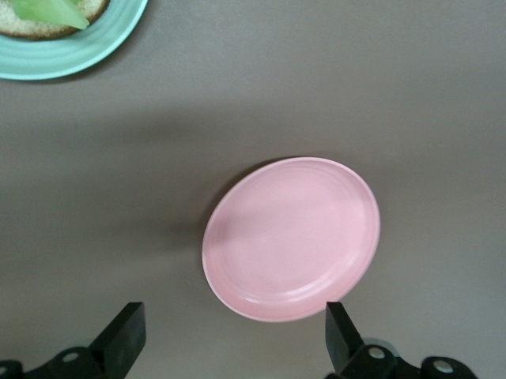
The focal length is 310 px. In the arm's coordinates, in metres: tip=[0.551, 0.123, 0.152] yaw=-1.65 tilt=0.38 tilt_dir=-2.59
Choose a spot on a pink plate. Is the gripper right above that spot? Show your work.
Pink plate: at (292, 234)
Spot straight below the gripper: (207, 196)
Gap right in the image: about 0.091 m
Gap up in the image: about -0.057 m
Image right, in the arm's axes = (cos(yaw), sin(yaw)) = (cos(-1.65), sin(-1.65)) = (-0.079, -0.997)
Image up, in the arm's axes = (-sin(yaw), cos(yaw)) = (0.997, -0.079)
Move = gap right * image right + gap up * image up = 0.091 * (-0.079, -0.997) + (-0.057) * (0.997, -0.079) = (-0.064, -0.086) m
New position = tip + move = (0.551, 0.123) + (-0.064, -0.086) = (0.487, 0.037) m
Distance to move = sqrt((-0.064)^2 + (-0.086)^2) = 0.107 m
Lined up (within 0.02 m)? 0.107 >= 0.02, so no
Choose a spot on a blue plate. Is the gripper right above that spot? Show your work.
Blue plate: at (27, 59)
Spot straight below the gripper: (207, 196)
Gap right in the image: about -0.122 m
Gap up in the image: about 0.128 m
Image right, in the arm's axes = (cos(yaw), sin(yaw)) = (cos(-1.65), sin(-1.65)) = (-0.079, -0.997)
Image up, in the arm's axes = (-sin(yaw), cos(yaw)) = (0.997, -0.079)
Move = gap right * image right + gap up * image up = -0.122 * (-0.079, -0.997) + 0.128 * (0.997, -0.079) = (0.137, 0.112) m
New position = tip + move = (0.551, 0.123) + (0.137, 0.112) = (0.688, 0.235) m
Distance to move = sqrt(0.137^2 + 0.112^2) = 0.177 m
Lined up (within 0.02 m)? 0.177 >= 0.02, so no
